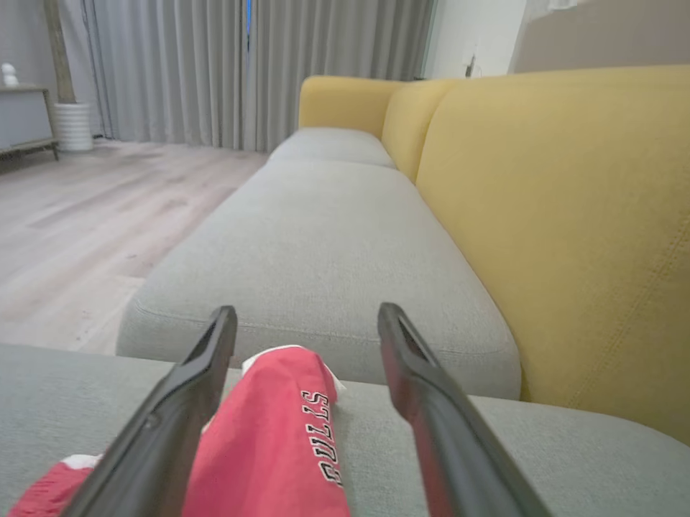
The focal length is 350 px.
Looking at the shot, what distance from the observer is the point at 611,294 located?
413 millimetres

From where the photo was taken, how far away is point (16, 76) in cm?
225.8

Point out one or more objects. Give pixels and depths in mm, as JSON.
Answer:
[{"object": "yellow backrest", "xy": [595, 215], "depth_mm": 448}]

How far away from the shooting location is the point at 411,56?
10.226 feet

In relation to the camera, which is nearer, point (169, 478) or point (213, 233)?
point (169, 478)

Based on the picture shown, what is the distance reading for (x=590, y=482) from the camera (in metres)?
0.267

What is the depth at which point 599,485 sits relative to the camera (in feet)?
0.875

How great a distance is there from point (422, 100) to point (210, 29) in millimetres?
2451

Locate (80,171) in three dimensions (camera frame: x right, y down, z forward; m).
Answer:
(-1.722, -0.578, 2.151)

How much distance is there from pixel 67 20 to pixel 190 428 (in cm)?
397.0

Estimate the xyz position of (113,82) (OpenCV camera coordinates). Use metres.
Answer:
(-2.091, -1.605, 3.077)

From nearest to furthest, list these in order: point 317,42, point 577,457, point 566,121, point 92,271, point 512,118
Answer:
point 577,457, point 566,121, point 512,118, point 92,271, point 317,42

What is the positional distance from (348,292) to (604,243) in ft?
0.978

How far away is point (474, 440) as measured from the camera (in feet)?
0.217

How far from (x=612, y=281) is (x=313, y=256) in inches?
14.73

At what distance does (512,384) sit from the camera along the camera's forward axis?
476 mm

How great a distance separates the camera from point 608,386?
0.427m

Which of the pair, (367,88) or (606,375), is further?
(367,88)
